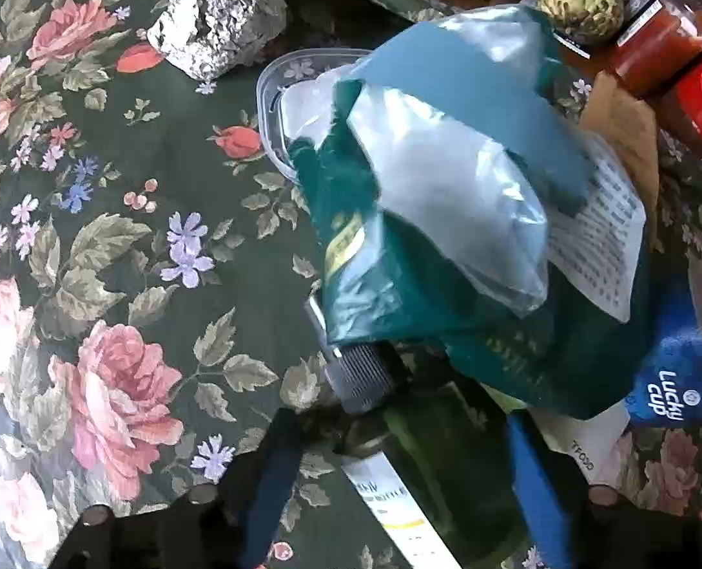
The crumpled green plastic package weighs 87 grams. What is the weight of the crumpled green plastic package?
87 grams.
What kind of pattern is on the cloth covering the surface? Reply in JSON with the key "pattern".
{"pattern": "floral"}
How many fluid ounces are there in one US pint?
There are 16 US fluid ounces in one US pint.
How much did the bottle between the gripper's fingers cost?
I can't tell from the photo.
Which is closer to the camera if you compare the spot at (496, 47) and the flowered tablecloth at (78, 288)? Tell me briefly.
Going with the spot at (496, 47).
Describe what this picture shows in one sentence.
A gripper with black and blue fingers is around a dark green bottle with a black cap, next to a crumpled green plastic package and other items on a tabletop.
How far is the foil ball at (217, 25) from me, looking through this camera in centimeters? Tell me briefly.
Depth: 12 cm.
